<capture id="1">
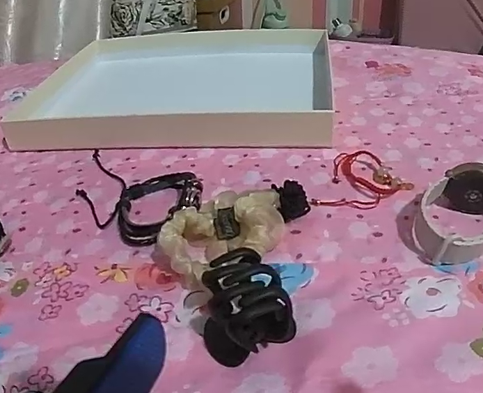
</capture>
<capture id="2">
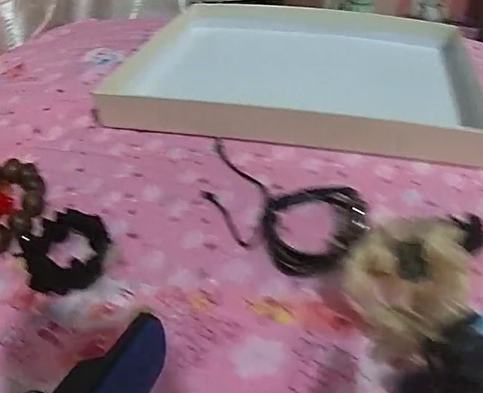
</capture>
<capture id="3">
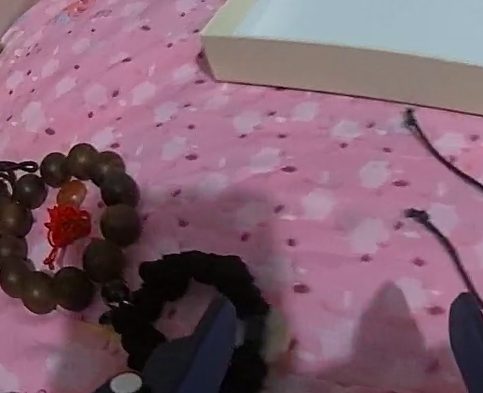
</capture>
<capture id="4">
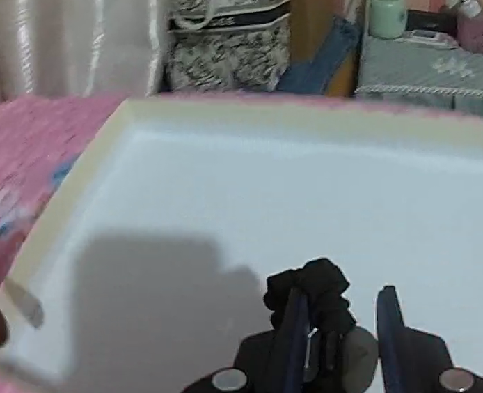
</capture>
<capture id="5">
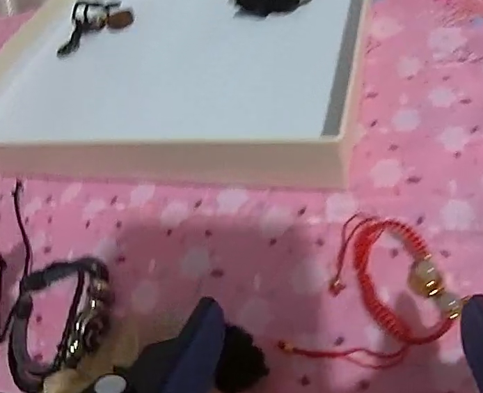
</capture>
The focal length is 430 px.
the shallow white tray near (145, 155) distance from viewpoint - 212 mm
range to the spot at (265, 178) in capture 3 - 204 mm
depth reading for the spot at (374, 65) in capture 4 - 968 mm
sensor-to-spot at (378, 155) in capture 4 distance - 309 mm
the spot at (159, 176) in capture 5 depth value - 224 mm
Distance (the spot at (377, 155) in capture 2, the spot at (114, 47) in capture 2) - 355 mm
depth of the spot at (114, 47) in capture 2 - 495 mm
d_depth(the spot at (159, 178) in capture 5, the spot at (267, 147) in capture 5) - 45 mm
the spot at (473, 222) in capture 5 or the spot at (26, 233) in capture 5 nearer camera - the spot at (473, 222) in capture 5
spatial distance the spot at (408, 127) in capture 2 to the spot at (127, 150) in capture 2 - 223 mm
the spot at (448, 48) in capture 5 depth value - 237 mm
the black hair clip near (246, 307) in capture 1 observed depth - 183 mm
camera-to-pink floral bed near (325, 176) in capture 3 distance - 195 mm
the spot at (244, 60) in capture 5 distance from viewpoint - 280 mm
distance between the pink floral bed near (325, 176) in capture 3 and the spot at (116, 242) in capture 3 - 102 mm
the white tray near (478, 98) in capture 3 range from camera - 186 mm
